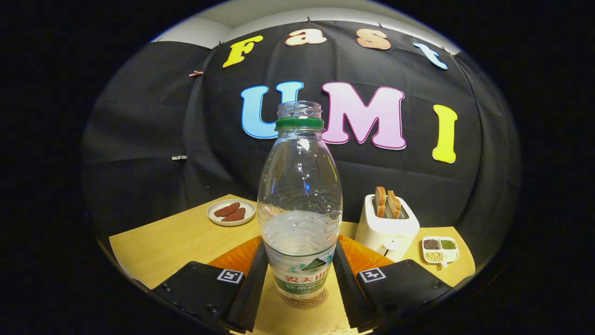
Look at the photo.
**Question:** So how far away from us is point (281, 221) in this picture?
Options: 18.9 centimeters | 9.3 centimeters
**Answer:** 9.3 centimeters

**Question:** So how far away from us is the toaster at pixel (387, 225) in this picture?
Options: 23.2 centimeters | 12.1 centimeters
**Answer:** 23.2 centimeters

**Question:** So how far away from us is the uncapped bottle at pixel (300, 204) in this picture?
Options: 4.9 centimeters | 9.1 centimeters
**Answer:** 9.1 centimeters

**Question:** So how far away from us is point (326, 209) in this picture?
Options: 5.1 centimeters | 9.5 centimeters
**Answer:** 9.5 centimeters

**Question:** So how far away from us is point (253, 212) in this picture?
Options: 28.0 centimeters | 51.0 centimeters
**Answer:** 51.0 centimeters

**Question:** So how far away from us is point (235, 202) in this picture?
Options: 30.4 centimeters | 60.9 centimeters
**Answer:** 60.9 centimeters

